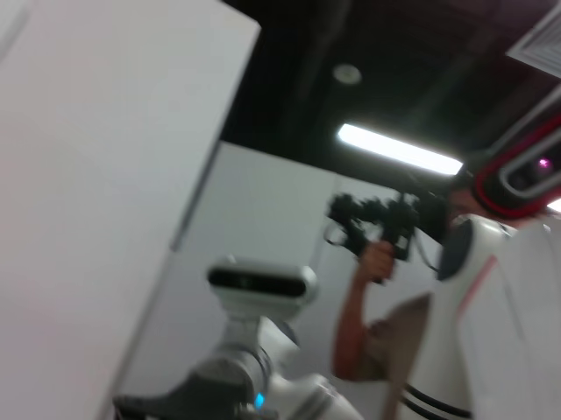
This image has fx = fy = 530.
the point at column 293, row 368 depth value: 55 inches
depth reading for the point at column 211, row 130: 38 inches
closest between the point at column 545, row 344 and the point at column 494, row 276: The point at column 545, row 344
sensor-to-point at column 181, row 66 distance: 38 inches
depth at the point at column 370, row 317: 54 inches
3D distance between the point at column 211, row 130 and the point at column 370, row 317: 27 inches
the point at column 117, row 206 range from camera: 34 inches
